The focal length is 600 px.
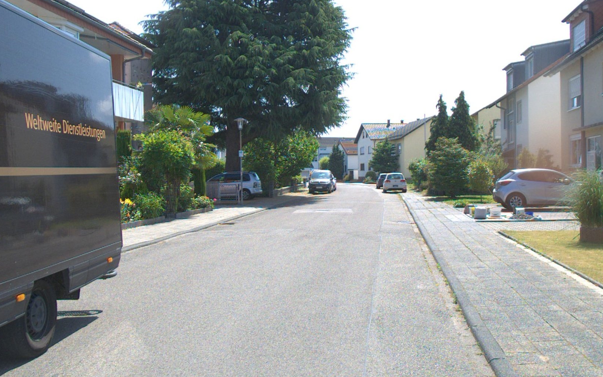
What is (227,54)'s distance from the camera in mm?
32358

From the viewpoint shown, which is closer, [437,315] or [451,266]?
[437,315]

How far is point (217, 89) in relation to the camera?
31361 mm

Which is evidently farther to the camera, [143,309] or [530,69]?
[530,69]

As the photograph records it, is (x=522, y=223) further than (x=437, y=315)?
Yes

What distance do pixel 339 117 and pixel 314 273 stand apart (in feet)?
89.3

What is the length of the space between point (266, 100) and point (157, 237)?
1906 centimetres

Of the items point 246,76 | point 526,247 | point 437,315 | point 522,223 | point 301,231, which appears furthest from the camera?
point 246,76

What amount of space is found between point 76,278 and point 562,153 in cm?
2985

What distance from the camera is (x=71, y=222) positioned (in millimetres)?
5493

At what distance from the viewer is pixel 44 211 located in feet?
16.3

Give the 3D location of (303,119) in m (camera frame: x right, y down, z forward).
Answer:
(0.10, -3.76, 33.96)

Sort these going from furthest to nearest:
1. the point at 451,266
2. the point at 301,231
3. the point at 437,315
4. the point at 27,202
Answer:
the point at 301,231 → the point at 451,266 → the point at 437,315 → the point at 27,202

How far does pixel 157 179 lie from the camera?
24677 millimetres

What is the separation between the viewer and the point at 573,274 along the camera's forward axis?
8525mm

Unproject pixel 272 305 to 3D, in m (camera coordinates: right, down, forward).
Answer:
(-0.34, 1.31, 7.03)

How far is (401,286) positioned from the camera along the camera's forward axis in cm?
829

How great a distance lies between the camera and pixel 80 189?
5.78 m

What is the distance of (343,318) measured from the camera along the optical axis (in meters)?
6.50

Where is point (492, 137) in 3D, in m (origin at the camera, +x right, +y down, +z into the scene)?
(17.38, -4.38, 54.29)

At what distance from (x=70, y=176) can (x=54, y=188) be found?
395 millimetres

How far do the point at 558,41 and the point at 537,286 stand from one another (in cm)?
3411

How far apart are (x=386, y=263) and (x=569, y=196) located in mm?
4375
